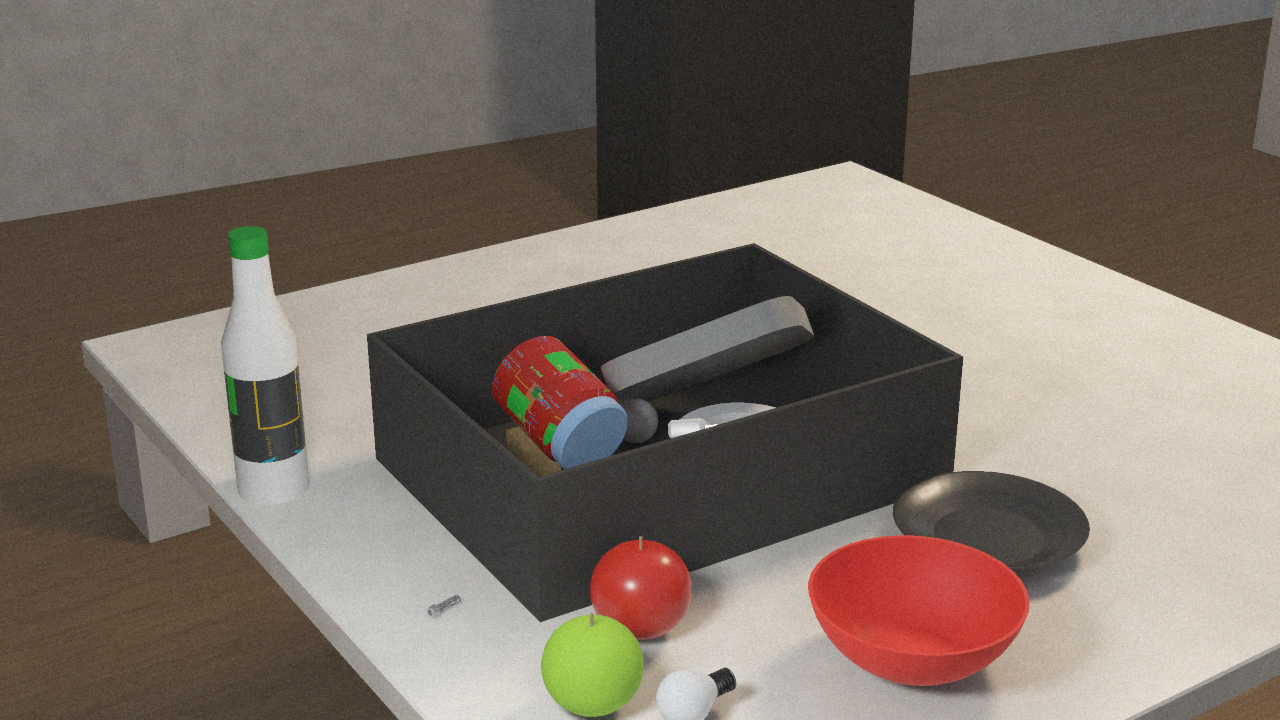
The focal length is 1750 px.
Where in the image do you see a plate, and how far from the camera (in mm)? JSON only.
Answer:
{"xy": [995, 516], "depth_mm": 1435}

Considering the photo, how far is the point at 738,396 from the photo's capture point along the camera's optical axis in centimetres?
163.8

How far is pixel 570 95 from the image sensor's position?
4535 mm

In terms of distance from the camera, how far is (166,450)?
62.51 inches

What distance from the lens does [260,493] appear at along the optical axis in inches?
57.37

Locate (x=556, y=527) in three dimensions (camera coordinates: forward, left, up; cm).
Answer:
(127.8, 6.1, -12.2)

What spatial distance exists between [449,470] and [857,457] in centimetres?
32.9

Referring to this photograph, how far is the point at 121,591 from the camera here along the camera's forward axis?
2.582 meters

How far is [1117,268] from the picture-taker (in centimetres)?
371.2

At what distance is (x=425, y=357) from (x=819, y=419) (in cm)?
35.8

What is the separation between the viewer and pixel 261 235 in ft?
4.544

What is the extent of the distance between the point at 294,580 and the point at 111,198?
114.90 inches

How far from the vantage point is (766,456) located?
4.475 ft

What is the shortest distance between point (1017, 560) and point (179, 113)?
3107 millimetres

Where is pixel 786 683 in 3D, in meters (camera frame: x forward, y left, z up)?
(1.234, -0.103, -0.228)

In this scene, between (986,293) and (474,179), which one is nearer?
(986,293)

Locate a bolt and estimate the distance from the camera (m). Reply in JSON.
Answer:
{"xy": [442, 606], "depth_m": 1.312}

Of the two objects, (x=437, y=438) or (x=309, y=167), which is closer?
(x=437, y=438)

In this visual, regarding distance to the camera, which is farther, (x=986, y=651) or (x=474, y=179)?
(x=474, y=179)
